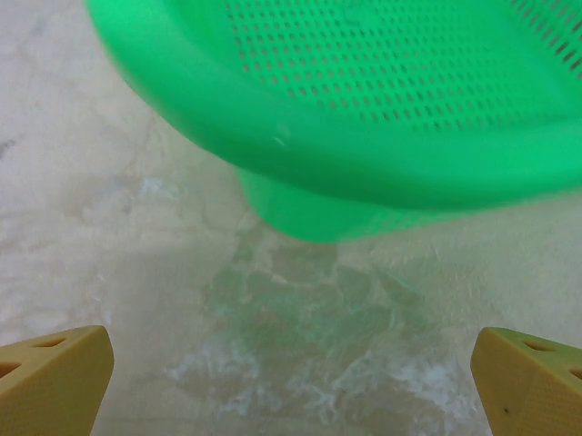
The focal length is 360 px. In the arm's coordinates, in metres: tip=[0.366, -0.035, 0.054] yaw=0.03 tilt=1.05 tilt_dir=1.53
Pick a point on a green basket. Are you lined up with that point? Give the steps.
Green basket: at (299, 117)
Going straight down, the gripper lands at: (277, 370)
Gap right in the image ≈ -0.006 m, after correcting for the viewing angle (in raw pixels, the point is right of the landing spot)
Gap up in the image ≈ 0.018 m
Image right, in the arm's axes = (cos(yaw), sin(yaw)) = (cos(0.03), sin(0.03)) = (1.000, 0.030)
Image up, in the arm's axes = (-sin(yaw), cos(yaw)) = (-0.030, 1.000)
Move = gap right × image right + gap up × image up = -0.006 × (1.000, 0.030) + 0.018 × (-0.030, 1.000) = (-0.007, 0.018) m
New position = tip + move = (0.366, -0.035) + (-0.007, 0.018) = (0.359, -0.017) m
Distance to move = √((-0.007)² + 0.018²) = 0.019 m
Lined up (within 0.02 m)? 0.019 < 0.02, so yes
